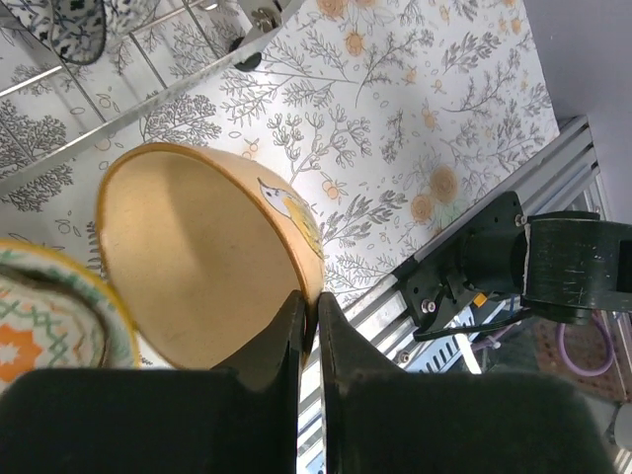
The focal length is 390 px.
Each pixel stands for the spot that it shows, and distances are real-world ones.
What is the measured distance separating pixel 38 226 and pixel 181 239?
4.51 inches

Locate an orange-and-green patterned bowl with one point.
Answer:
(49,322)

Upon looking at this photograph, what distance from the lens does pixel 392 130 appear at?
1.182 feet

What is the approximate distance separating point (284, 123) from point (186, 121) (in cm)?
7.6

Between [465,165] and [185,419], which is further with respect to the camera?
[465,165]

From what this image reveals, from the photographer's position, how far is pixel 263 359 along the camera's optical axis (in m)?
0.077

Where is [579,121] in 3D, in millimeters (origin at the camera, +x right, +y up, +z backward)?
(364, 167, -529)

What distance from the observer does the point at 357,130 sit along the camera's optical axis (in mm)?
340

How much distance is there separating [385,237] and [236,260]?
0.695 feet

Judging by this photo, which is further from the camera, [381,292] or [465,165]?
[465,165]

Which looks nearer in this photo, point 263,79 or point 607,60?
point 263,79

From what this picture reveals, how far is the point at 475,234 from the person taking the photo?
15.36 inches

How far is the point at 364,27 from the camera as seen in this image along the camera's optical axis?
1.122 ft

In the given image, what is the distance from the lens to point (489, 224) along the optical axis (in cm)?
42.0

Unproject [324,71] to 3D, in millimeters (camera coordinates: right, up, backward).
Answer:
(5, 143, -322)

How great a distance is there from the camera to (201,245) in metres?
0.175

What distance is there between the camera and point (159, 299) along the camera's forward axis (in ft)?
0.581

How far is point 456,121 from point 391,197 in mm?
124
